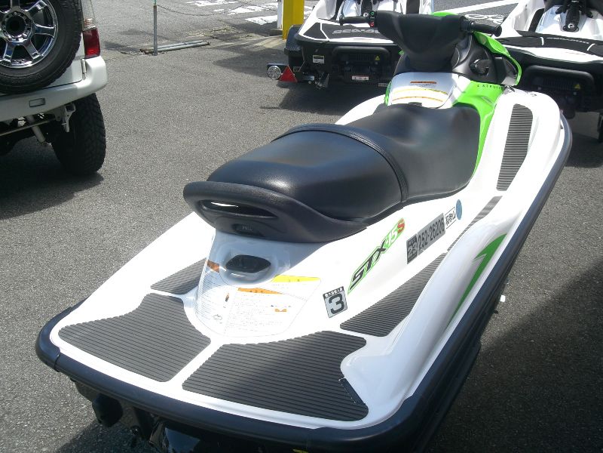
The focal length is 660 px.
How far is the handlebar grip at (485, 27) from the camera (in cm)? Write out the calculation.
Endpoints: (464, 24), (501, 31)
Actual size ≈ 14.2 cm
Apparent size = √((501 − 464)² + (31 − 24)²) = 38 px
Distance = focal length × actual size / apparent size = 660 × 14.2 / 38 = 246.6 cm
